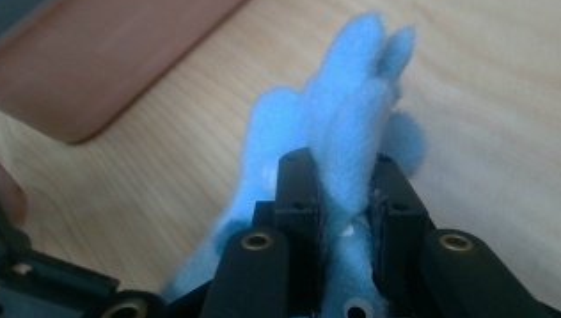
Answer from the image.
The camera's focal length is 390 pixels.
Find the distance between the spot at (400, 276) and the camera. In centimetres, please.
7.4 centimetres.
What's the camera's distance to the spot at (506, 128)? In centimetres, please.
15.2 centimetres.
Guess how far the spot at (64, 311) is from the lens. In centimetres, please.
7.6 centimetres.
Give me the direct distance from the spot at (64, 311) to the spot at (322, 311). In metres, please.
0.050 metres.
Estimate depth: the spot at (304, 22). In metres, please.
0.224 metres.
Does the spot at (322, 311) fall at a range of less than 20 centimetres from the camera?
Yes.
